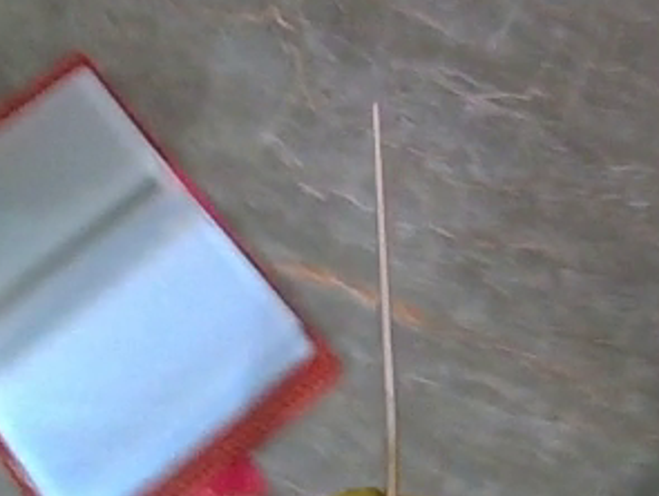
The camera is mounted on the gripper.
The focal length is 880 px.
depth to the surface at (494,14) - 330 mm
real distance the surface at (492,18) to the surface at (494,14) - 2 mm
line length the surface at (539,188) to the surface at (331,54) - 94 mm
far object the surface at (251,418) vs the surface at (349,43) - the surface at (349,43)
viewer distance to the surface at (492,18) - 330 mm
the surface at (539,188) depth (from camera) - 307 mm
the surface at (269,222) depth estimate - 314 mm
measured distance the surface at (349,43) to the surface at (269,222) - 77 mm
